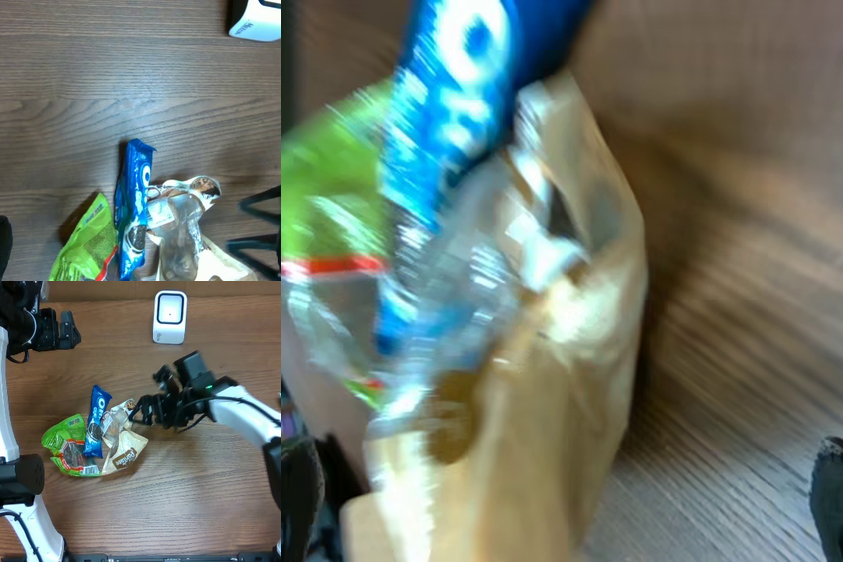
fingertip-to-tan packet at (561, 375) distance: 55 millimetres
